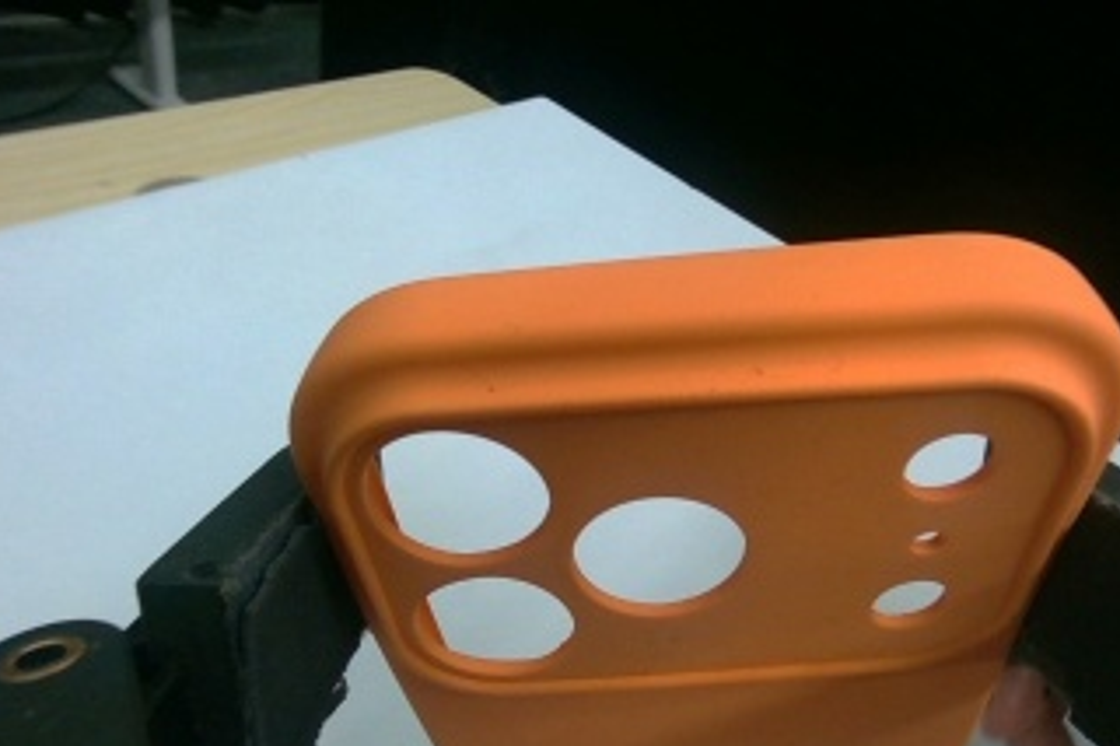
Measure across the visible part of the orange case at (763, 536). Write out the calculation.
True span: about 6.9 cm
Edge pixels: (338, 541), (1059, 534)
Apparent span = sqrt((1059 - 338)^2 + (541 - 534)^2) = 721 px
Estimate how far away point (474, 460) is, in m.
0.274
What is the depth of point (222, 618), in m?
0.062
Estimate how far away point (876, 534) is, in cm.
7.2
